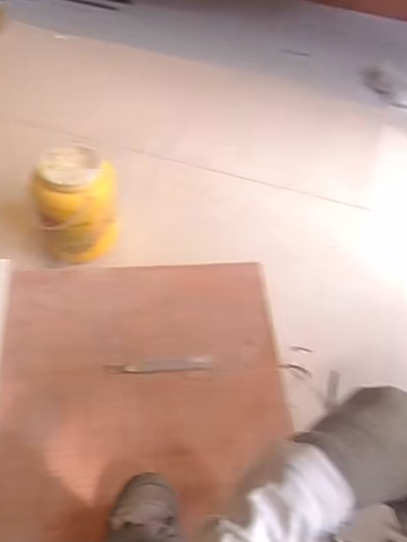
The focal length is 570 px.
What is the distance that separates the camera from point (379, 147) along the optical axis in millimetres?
1411

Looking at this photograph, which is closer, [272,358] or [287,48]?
[272,358]

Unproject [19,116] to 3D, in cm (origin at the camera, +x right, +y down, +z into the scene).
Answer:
(-51.6, -43.3, 161.9)

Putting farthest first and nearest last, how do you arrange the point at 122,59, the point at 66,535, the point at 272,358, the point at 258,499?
1. the point at 122,59
2. the point at 272,358
3. the point at 66,535
4. the point at 258,499

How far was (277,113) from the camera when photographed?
1570 millimetres

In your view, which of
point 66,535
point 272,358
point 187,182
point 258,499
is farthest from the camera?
point 187,182

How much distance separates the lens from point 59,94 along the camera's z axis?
1.634 m

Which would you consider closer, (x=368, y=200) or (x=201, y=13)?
(x=368, y=200)

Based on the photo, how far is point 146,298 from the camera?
3.281ft

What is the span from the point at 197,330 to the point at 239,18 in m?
1.096

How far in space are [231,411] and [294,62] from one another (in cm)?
105.9

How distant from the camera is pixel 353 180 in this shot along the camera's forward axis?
1.405m

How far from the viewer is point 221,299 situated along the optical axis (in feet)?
3.306

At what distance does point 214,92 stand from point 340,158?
0.429 m

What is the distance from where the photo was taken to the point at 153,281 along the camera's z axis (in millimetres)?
1023

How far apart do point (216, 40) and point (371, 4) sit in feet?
1.692

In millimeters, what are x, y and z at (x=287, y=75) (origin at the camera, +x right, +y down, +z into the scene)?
(226, -527, 1591)

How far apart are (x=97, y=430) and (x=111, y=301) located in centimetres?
23.1

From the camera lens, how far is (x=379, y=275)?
1.229m

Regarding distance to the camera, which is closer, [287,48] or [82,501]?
[82,501]

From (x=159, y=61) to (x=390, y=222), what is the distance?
798mm

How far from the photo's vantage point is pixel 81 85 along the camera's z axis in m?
1.647

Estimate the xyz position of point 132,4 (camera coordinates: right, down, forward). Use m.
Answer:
(-0.211, -0.790, 1.745)
